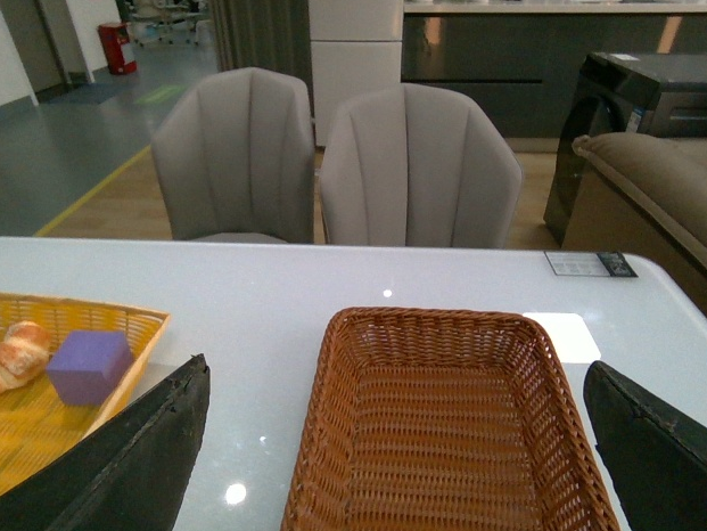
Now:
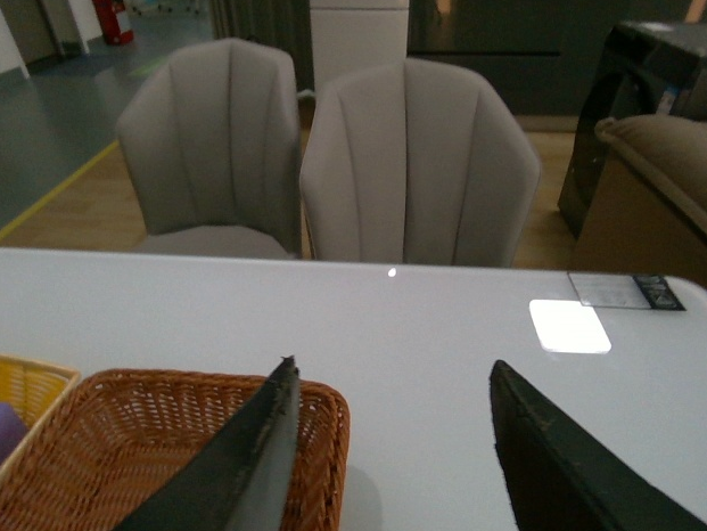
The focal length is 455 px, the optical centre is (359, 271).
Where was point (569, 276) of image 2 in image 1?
[546, 254]
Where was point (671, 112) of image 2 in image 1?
[638, 130]
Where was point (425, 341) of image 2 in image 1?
[431, 303]
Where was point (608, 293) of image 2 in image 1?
[577, 265]
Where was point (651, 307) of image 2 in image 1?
[611, 275]
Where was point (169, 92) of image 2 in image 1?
[197, 114]
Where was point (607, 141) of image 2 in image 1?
[583, 156]
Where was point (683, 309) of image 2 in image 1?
[636, 276]
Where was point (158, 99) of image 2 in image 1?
[188, 120]
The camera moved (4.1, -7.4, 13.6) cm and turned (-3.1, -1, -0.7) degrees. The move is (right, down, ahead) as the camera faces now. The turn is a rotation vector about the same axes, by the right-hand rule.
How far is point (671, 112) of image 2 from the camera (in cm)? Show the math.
Same point in image 1: (638, 130)
Lens distortion: small
Without the rotation = (638, 130) rotated by (3.1, 1, 0.7) degrees = (656, 104)
Disparity in x = 656 - 671 = -15 px
Pixels from centre = 656 - 359 = 297 px
Depth = (focal length * move right - pixels from centre * move ahead) / disparity = (455 * 4.1 - 297 * 13.6) / (-15) = (1865.5 - 4039.2) / (-15) = -2173.7 / (-15) = 144.9 cm
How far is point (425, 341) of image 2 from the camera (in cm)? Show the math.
Same point in image 1: (431, 303)
Lens distortion: small
Without the rotation = (431, 303) rotated by (3.1, 1, 0.7) degrees = (439, 279)
Disparity in y = 279 - 341 = -62 px
Pixels from centre = 279 - 271 = 8 px
Depth = (focal length * move down - pixels from centre * move ahead) / disparity = (455 * (-7.4) - 8 * 13.6) / (-62) = (-3367 - 108.8) / (-62) = -3475.8 / (-62) = 56.1 cm
